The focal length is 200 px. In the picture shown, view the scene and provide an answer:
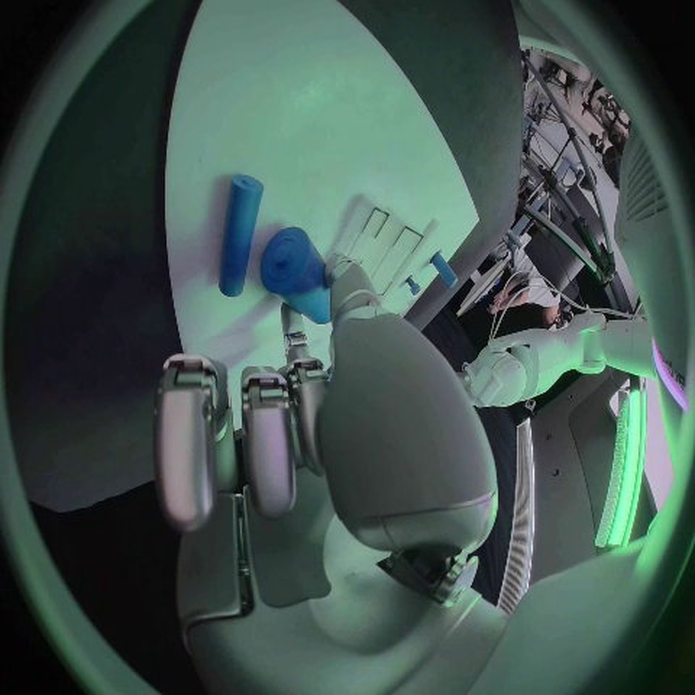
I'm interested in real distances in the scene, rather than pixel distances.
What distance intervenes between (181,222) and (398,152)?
13.1cm

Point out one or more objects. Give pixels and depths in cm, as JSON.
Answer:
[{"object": "blue cylinder", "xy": [238, 232], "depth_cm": 7.4}]

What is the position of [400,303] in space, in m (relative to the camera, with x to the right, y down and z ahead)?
(0.096, -0.057, 0.308)

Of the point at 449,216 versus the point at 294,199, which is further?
the point at 449,216

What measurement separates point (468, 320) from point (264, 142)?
8.764 ft

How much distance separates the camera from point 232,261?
0.270 ft

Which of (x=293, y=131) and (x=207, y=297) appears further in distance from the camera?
(x=207, y=297)

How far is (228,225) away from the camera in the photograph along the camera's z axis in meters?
0.072

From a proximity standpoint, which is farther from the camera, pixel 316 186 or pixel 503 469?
pixel 503 469

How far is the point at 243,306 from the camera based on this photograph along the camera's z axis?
125mm

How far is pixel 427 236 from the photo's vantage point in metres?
0.194

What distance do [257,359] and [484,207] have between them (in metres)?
0.380

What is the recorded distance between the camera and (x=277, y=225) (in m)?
0.098

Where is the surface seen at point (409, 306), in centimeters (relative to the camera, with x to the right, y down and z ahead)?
(13.0, -6.3, 36.0)

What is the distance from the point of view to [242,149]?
0.197ft

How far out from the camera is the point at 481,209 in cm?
23.9

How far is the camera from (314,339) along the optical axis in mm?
221

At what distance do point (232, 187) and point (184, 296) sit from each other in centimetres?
5.9
